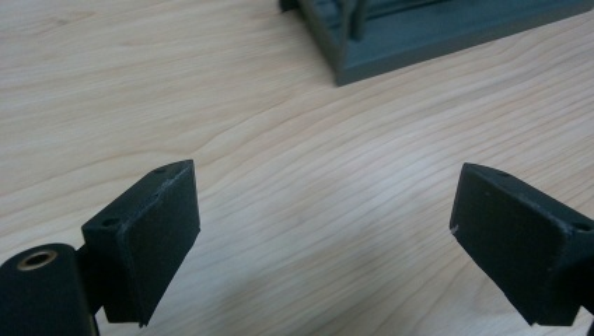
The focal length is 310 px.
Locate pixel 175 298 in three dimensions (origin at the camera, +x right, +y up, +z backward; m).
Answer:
(-0.047, -0.050, -0.116)

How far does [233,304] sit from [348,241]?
53mm

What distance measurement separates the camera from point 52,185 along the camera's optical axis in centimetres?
14.3

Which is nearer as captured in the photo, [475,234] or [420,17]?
[475,234]

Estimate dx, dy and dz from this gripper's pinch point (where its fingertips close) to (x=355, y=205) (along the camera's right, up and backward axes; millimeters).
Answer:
(17, -9, -26)

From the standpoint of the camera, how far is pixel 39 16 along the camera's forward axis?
0.732 ft

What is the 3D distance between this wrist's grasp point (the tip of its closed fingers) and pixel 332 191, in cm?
3.1

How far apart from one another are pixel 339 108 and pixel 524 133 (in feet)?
0.33

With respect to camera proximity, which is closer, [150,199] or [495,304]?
[150,199]

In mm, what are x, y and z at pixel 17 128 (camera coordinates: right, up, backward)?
(-151, 22, -163)

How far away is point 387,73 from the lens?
19.1 centimetres

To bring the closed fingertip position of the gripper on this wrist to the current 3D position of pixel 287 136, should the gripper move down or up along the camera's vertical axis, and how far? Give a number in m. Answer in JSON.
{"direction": "up", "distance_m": 0.024}

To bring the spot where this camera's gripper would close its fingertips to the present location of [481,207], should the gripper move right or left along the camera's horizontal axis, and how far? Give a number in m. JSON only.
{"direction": "right", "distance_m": 0.041}

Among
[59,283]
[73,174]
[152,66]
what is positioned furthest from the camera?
[152,66]

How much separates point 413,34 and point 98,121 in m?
0.19

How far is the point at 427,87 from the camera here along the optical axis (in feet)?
0.60

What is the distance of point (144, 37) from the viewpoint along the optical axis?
211 mm

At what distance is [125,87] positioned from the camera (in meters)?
0.18

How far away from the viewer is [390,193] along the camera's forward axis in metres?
0.14

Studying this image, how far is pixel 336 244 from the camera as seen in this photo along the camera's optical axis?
129 mm

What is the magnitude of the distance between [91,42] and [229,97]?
0.11 meters

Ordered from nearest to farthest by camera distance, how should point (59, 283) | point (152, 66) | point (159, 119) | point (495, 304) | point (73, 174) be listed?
point (59, 283), point (495, 304), point (73, 174), point (159, 119), point (152, 66)

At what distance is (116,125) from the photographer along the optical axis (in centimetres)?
16.5

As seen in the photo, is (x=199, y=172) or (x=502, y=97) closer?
(x=199, y=172)

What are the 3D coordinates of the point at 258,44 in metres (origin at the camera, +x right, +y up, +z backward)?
(-0.026, 0.085, -0.206)

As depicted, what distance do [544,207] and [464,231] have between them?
0.083ft

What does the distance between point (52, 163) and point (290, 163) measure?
0.390 feet
